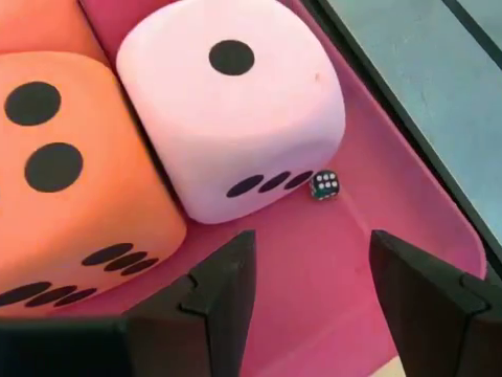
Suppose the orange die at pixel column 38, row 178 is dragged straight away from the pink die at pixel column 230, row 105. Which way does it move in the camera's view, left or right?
left
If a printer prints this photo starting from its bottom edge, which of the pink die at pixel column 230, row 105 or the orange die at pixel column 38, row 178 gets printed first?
the orange die
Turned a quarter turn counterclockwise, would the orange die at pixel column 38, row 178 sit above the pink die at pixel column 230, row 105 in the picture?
no
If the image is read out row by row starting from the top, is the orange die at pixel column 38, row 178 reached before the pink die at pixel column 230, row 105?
no
